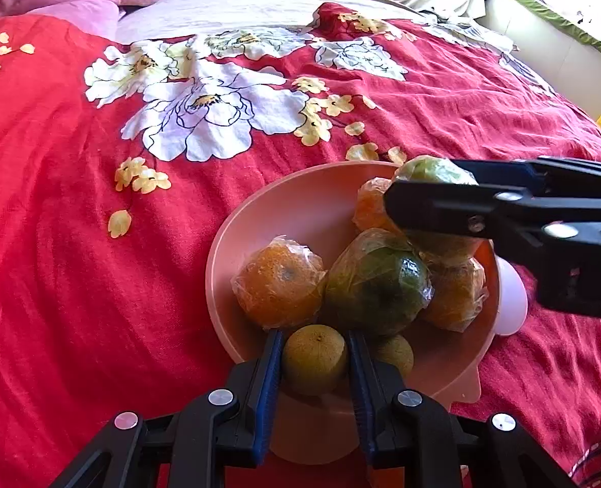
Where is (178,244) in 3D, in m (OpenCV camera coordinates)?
(-0.062, -0.001, 0.150)

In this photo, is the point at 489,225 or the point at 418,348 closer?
the point at 489,225

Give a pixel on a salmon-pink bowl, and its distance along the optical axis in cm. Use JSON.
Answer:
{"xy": [232, 245], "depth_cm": 14.2}

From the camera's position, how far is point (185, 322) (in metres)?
0.129

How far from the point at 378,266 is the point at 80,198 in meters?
0.186

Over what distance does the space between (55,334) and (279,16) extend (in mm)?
600

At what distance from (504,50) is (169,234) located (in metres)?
1.614

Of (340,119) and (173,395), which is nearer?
(173,395)

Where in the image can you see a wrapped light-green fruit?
(436, 176)

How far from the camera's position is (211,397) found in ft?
0.242

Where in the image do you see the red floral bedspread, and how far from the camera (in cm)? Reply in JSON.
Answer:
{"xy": [60, 245], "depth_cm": 14.7}

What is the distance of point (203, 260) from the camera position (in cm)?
14.6

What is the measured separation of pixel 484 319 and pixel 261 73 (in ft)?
0.912

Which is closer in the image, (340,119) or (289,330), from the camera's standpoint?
(289,330)

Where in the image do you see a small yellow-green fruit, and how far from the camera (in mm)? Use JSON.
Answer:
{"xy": [314, 367], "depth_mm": 100}

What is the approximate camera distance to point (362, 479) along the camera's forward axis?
0.329 ft

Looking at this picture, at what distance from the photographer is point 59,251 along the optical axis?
14.5 cm

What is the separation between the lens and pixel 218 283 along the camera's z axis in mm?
130

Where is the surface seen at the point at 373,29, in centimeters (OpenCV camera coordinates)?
(9.4, -29.3, 34.3)

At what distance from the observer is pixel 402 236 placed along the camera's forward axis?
125 mm

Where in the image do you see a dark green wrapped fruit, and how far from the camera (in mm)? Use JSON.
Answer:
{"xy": [377, 286], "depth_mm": 111}

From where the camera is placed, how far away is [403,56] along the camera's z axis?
0.320 m
